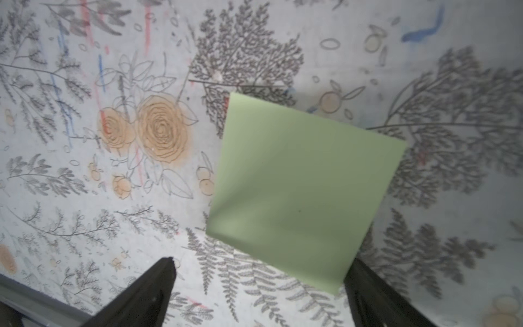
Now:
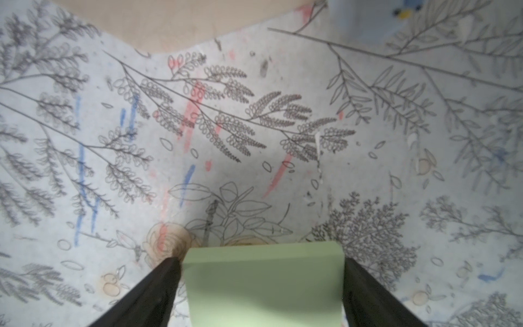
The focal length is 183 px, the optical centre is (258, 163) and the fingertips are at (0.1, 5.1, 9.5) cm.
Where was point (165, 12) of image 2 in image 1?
out of view
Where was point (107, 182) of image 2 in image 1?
[68, 93]
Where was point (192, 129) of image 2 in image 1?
[89, 26]
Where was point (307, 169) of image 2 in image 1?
[163, 10]
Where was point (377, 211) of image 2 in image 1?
[235, 18]
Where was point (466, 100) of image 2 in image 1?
out of view
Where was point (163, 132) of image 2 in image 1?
[78, 39]
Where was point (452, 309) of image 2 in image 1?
[383, 103]
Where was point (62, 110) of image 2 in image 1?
[37, 55]
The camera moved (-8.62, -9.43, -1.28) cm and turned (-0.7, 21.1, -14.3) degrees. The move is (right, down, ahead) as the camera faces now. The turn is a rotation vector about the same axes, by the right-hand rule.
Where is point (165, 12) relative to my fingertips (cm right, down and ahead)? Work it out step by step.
Match in image 1: out of view, so can't triangulate
Estimated depth: about 7.5 cm
Right of the camera: about -3.9 cm
Down from the camera: about -5.8 cm
Offset = (right, down, depth) - fingertips = (-3.9, -5.8, 7.5) - (0.1, 5.1, 9.5) = (-4.0, -10.9, -2.0) cm
Would the fingertips close on that exact spot? no
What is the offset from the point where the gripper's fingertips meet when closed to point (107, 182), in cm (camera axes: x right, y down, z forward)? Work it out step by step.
Match in image 1: (68, 93)
Lens distortion: small
Without the rotation = (68, 93) rotated by (0.7, -21.1, 14.3) degrees = (-124, -52)
Shift in y = -52 - 182 = -234 px
Pixels from centre = -52 - 163 = -215 px
Depth = (focal length * move down - pixels from centre * move ahead) / shift = (183 * (-9.43) - (-215) * (-1.28)) / (-234) = (-1725.69 - 275.2) / (-234) = -2000.89 / (-234) = 8.6 cm
Right of the camera = (x - centre x) * depth / focal length = (107 - 258) * 8.6 / 183 = -7.1 cm
Down from the camera = (y - centre y) * depth / focal length = (182 - 163) * 8.6 / 183 = 0.9 cm
Offset = (right, down, depth) - fingertips = (-7.1, 0.9, 8.6) - (0.1, 5.1, 9.5) = (-7.2, -4.2, -0.9) cm
Would the fingertips close on that exact spot? no
